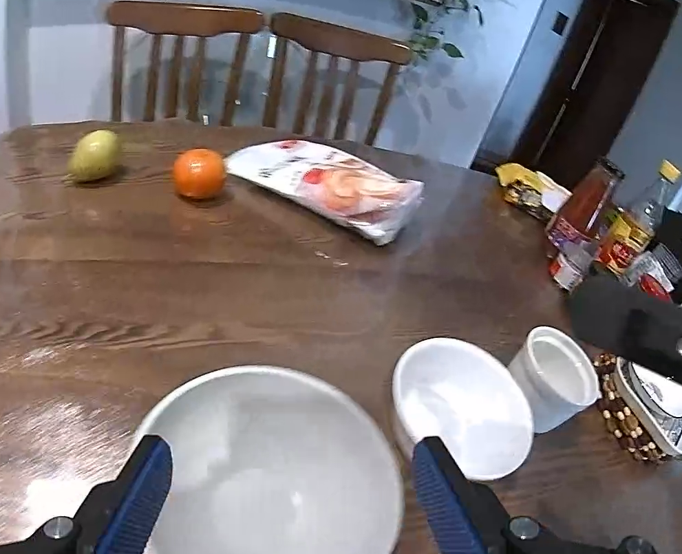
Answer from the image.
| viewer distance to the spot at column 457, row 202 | 647 millimetres |
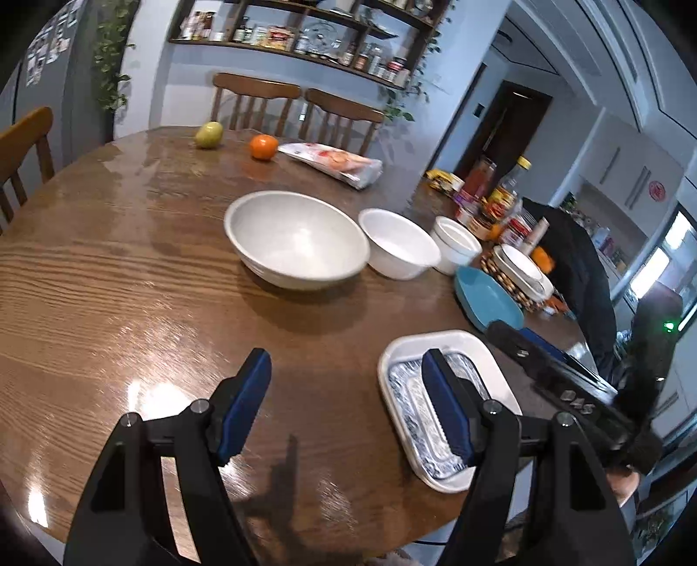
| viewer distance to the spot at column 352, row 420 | 190 millimetres |
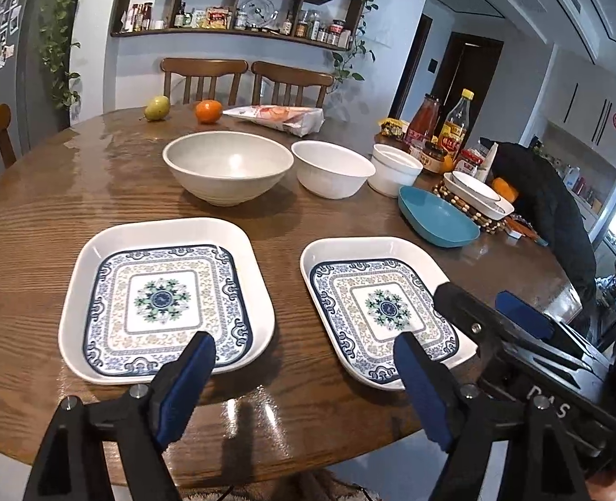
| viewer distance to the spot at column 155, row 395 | 67 millimetres |
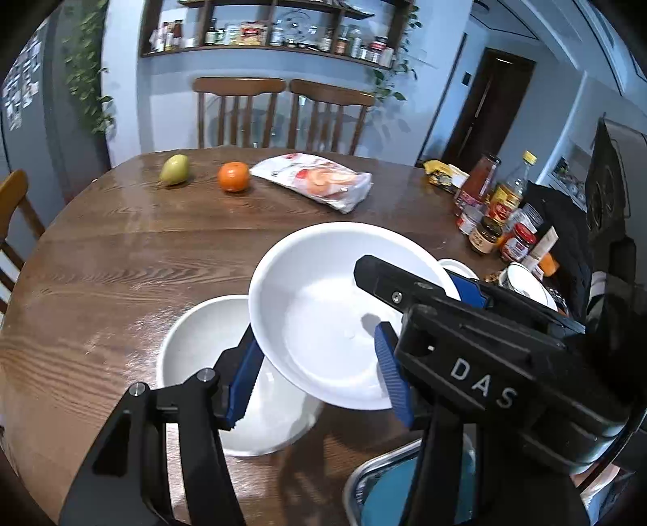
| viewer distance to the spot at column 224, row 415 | 63 millimetres |
